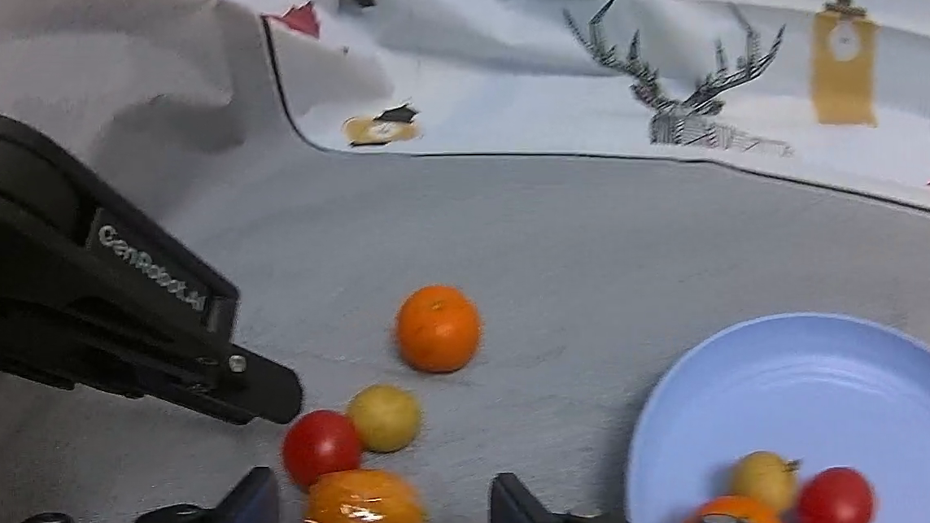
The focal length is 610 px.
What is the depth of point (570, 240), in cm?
32.4
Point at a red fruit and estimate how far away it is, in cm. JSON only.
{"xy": [836, 505], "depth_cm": 15.9}
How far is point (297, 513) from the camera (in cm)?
22.5
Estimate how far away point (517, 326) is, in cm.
28.4
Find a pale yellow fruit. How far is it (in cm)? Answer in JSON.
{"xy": [384, 413], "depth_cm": 23.3}
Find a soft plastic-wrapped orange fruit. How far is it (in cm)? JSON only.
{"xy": [361, 516], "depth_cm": 19.2}
